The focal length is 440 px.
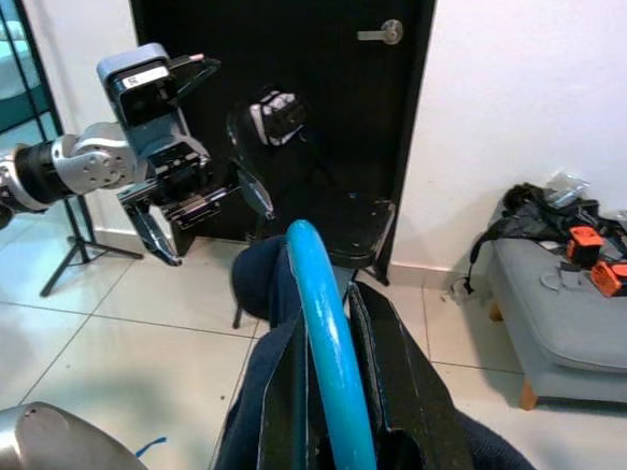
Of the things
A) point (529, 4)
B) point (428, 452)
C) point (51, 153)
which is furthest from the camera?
point (529, 4)

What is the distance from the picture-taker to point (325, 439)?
0.066m

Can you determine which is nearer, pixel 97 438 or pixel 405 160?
pixel 97 438

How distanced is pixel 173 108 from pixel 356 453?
32.9 cm

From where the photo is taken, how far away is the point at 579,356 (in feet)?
3.050

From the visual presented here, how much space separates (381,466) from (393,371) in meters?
0.015

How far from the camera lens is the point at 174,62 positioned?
32.8 centimetres

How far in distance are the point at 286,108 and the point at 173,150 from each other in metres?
0.792

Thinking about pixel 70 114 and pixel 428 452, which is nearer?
pixel 428 452

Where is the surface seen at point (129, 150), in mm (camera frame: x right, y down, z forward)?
(-159, -73, 372)

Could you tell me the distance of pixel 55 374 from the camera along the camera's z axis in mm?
1185

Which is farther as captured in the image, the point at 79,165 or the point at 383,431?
the point at 79,165

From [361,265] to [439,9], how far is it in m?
0.661

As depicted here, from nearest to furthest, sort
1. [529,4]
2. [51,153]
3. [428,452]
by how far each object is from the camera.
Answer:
[428,452] < [51,153] < [529,4]

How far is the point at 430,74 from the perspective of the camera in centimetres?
115.4

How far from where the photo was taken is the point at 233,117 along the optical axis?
1019 mm

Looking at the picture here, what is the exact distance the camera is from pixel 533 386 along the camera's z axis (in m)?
1.048

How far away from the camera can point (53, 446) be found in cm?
43.1

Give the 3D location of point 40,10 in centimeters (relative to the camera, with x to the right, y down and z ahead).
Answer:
(-74.1, -61.0, 116.6)

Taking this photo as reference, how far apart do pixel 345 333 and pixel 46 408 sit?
51.1 cm

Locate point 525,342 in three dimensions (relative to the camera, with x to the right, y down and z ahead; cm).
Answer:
(51.4, 26.2, 106.1)

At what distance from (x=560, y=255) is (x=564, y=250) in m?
0.021

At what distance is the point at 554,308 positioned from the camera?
3.272 ft
